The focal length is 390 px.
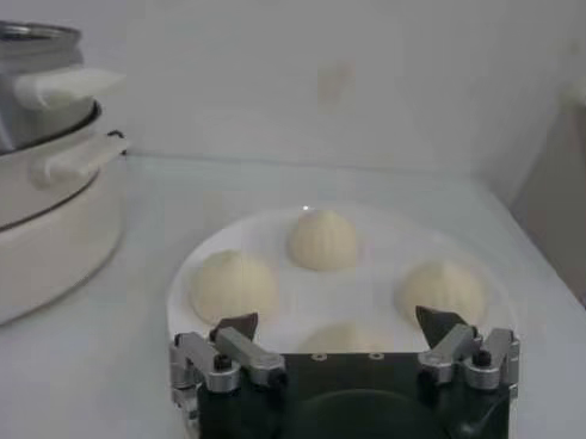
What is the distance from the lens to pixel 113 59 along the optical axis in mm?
630

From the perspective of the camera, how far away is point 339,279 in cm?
43.3

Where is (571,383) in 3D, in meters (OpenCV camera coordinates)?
(0.250, 0.147, 0.330)

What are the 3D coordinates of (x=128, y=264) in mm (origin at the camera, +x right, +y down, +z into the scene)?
(-182, 50, 447)

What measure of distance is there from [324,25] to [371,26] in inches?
2.71

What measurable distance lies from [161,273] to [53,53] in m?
0.23

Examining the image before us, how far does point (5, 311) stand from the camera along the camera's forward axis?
0.35 meters

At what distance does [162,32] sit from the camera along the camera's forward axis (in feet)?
1.98

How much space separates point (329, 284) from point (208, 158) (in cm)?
36.6

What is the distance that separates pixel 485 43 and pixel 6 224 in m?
0.61

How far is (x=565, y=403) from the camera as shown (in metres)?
0.31

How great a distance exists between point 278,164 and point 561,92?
45.6 cm

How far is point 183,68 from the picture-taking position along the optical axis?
624 mm

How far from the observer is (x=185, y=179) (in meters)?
0.64

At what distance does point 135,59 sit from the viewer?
62.6 centimetres

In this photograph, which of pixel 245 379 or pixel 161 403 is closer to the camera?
pixel 245 379

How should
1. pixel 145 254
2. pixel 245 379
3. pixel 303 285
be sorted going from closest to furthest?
pixel 245 379
pixel 303 285
pixel 145 254

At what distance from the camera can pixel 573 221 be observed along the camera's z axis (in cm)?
65.8

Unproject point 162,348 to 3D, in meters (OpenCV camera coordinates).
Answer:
(-0.111, 0.112, 0.344)

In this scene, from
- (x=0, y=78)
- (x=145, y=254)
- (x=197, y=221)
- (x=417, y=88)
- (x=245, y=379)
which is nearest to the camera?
(x=245, y=379)

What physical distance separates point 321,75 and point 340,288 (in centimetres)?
34.6

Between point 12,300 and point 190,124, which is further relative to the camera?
point 190,124

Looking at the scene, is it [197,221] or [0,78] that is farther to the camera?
[197,221]
